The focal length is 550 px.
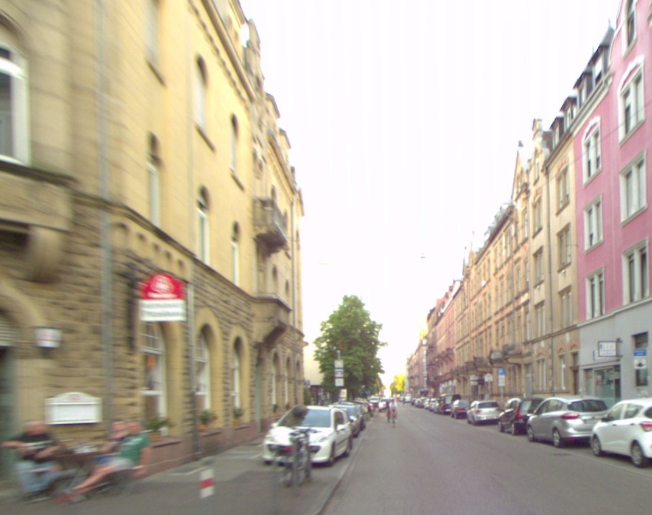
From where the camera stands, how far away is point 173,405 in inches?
540

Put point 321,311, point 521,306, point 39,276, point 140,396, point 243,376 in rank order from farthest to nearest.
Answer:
point 321,311, point 521,306, point 243,376, point 140,396, point 39,276

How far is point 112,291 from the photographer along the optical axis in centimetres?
1162

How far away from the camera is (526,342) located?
36.9m

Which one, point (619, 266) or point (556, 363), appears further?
point (556, 363)

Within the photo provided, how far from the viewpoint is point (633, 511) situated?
22.4ft

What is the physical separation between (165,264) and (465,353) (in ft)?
194

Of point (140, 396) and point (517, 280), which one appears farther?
point (517, 280)

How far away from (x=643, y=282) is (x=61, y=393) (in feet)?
64.9

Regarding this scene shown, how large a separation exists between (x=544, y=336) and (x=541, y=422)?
1781 cm

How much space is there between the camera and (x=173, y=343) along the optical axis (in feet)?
46.1

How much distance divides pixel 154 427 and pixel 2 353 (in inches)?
132

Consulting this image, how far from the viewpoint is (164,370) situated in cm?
1390

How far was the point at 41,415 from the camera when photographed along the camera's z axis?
10191 mm

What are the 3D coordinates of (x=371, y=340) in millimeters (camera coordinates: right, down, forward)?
(4275, 7624, 51701)

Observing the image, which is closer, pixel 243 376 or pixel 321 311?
pixel 243 376

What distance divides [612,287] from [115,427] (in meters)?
20.6

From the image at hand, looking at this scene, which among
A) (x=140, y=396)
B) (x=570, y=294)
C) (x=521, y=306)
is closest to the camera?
(x=140, y=396)

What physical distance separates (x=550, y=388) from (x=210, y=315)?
22.3 meters

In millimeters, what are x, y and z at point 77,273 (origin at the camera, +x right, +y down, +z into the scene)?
(-4318, 420, 11143)

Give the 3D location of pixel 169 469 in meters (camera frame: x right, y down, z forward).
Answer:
(-3.52, 4.80, 12.63)

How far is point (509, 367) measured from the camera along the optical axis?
4244 cm

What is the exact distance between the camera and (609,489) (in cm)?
867
